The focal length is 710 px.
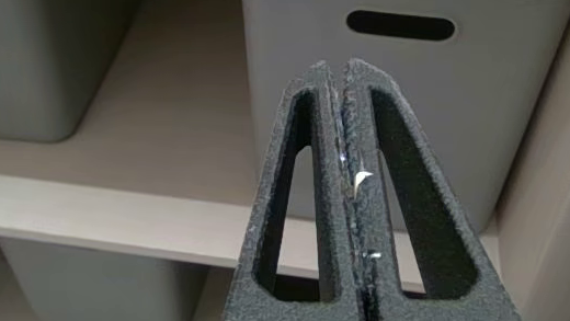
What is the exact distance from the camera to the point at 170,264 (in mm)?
919

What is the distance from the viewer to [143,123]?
0.817 m

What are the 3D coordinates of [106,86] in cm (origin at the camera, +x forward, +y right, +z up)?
(85.3, -21.7, 9.1)

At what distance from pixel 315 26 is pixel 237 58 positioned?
14.43 inches

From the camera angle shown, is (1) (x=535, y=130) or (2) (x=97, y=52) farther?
(2) (x=97, y=52)

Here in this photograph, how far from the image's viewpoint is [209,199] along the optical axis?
2.455 ft

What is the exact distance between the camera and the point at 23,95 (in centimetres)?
73.0

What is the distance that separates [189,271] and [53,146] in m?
0.292

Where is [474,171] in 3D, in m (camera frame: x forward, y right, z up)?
(0.635, 0.169, -0.009)

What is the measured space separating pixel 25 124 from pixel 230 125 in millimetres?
226

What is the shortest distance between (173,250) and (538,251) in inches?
13.41

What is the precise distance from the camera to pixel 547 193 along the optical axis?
0.552 meters

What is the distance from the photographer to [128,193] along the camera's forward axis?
2.460 ft

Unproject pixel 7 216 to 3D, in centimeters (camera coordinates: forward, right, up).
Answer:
(72.6, -28.5, -5.7)

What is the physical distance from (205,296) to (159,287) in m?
0.178

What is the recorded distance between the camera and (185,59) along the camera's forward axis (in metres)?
0.888

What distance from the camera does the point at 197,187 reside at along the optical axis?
75.7 cm

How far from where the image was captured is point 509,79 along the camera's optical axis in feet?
1.800

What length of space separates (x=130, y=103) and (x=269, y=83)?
0.297 m
